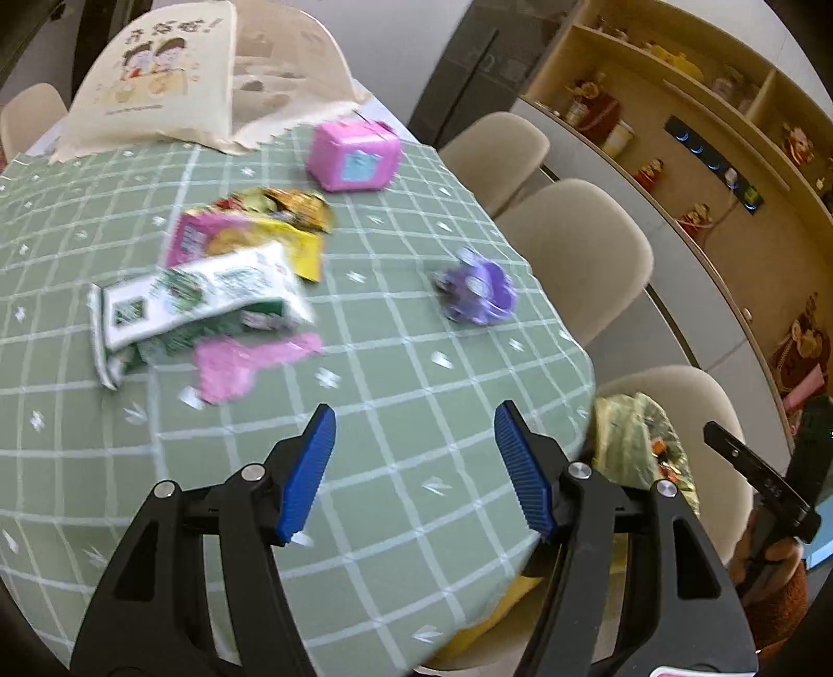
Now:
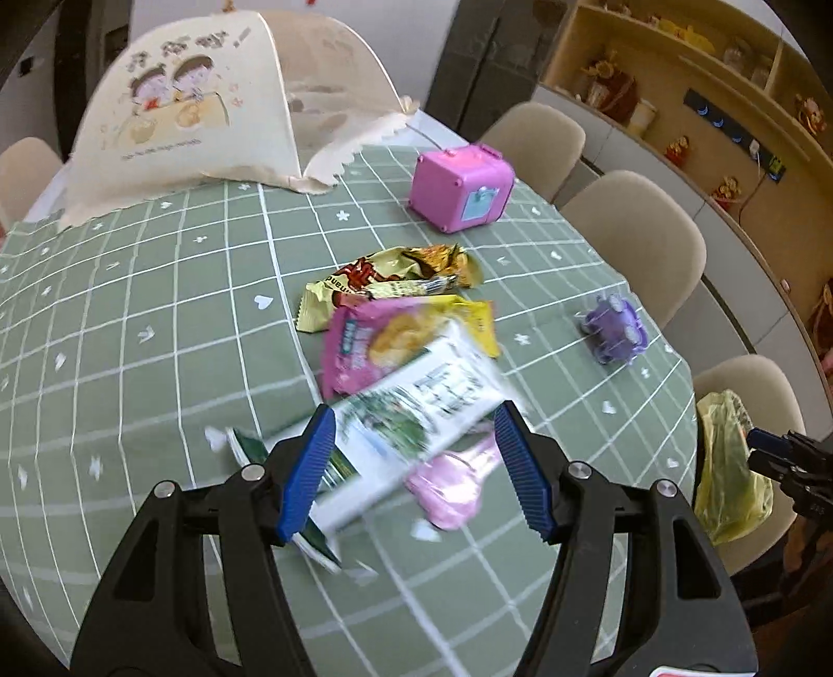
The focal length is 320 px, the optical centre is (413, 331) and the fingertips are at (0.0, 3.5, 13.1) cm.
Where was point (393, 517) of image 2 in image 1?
[170, 378]
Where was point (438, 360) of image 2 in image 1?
[242, 261]
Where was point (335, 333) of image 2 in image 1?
[179, 233]
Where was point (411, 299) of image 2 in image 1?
[243, 217]
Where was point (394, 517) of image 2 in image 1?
[171, 378]
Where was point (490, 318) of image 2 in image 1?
[319, 249]
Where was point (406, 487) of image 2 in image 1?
[191, 358]
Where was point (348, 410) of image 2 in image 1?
[161, 279]
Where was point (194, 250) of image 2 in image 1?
[132, 185]
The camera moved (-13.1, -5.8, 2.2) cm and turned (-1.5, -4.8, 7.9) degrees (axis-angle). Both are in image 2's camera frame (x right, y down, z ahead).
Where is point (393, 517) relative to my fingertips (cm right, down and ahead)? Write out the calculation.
In image 1: (170, 378)
Lens distortion: too large to triangulate
Estimated depth ≈ 16.0 cm
Right of the camera ≈ -1.1 cm
Down from the camera ≈ 10.6 cm
From the fingertips = (right, down, depth) − fingertips = (-1.1, 10.6, 16.0) − (0.0, 3.5, 13.1) = (-1.1, 7.1, 2.9) cm
Is that point where the fingertips would close? no
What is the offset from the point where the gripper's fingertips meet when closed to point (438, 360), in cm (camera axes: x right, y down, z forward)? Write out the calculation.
In image 1: (242, 261)
Lens distortion: too large to triangulate
Estimated depth ≈ 19.5 cm
Right of the camera = (x − centre x) × depth / focal length = (438 − 413) × 19.5 / 320 = 1.5 cm
Down from the camera = (y − centre y) × depth / focal length = (360 − 331) × 19.5 / 320 = 1.8 cm
From the fingertips = (right, down, depth) − fingertips = (1.5, 1.8, 19.5) − (0.0, 3.5, 13.1) = (1.5, -1.7, 6.4) cm
Is that point where the fingertips would close? no
